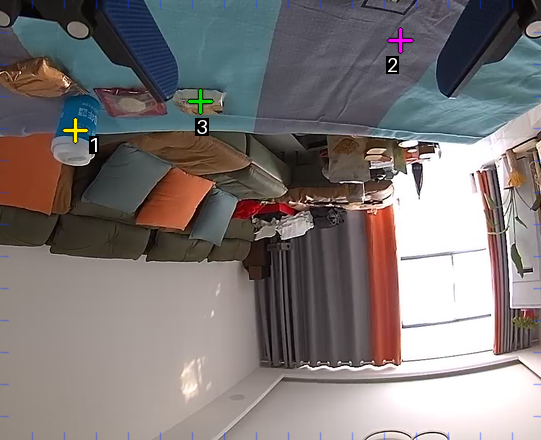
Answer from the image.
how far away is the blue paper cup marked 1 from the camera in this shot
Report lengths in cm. I'd estimate 30.9 cm.
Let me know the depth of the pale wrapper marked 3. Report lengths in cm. Somewhere near 33.4 cm.
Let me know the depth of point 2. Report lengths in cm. Roughly 23.6 cm.
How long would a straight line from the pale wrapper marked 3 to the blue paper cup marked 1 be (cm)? roughly 15.4 cm
